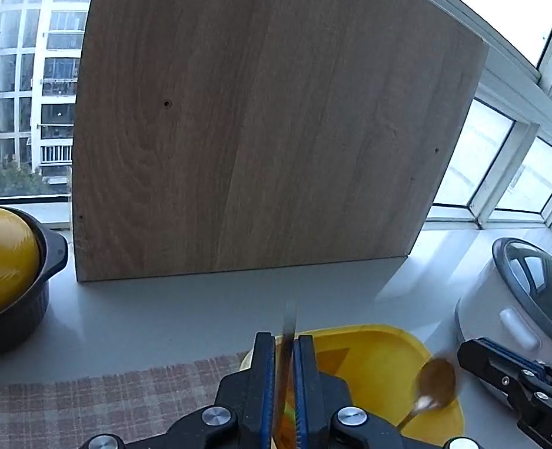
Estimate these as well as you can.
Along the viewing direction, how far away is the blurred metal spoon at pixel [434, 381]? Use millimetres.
Close to 215 mm.

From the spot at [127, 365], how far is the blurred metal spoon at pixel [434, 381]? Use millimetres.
Around 272 mm, point to point.

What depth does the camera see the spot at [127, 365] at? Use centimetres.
Estimated at 31.1 cm.

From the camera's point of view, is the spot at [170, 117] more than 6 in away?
yes

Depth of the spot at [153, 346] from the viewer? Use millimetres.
Roughly 340 mm.

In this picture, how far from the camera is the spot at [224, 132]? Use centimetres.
The spot at [224, 132] sits about 36.8 cm away.

